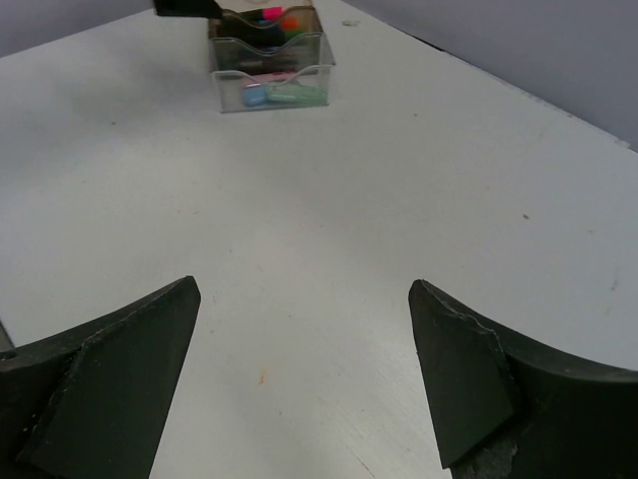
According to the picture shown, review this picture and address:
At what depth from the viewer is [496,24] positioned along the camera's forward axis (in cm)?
60.7

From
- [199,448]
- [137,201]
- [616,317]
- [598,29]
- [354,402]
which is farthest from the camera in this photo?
[598,29]

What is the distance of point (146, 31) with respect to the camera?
2.172 feet

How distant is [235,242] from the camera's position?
420 millimetres

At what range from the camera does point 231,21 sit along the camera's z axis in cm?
60.4

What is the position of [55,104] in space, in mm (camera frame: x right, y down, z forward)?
(-363, -186, 543)

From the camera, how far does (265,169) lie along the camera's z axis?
0.484 m

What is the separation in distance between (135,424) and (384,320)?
0.295 m

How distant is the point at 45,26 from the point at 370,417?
765mm

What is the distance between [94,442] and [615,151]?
0.653m

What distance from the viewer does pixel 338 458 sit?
304mm

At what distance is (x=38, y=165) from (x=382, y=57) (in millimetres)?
515

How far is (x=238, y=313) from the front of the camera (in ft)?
1.221

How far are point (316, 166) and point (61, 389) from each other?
43.7 centimetres

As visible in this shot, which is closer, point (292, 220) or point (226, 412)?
point (226, 412)

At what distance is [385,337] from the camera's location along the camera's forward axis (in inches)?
14.33

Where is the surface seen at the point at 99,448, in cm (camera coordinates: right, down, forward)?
(-4.8, 4.5, 8.5)

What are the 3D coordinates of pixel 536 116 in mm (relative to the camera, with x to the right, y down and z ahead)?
(313, -178, 569)

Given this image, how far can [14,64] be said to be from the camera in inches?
23.40

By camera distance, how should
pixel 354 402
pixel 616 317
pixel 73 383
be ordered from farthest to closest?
pixel 616 317
pixel 354 402
pixel 73 383

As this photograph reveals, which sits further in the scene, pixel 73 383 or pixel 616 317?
pixel 616 317

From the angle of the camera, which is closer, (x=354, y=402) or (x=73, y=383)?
(x=73, y=383)

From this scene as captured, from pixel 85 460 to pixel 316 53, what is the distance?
587 millimetres
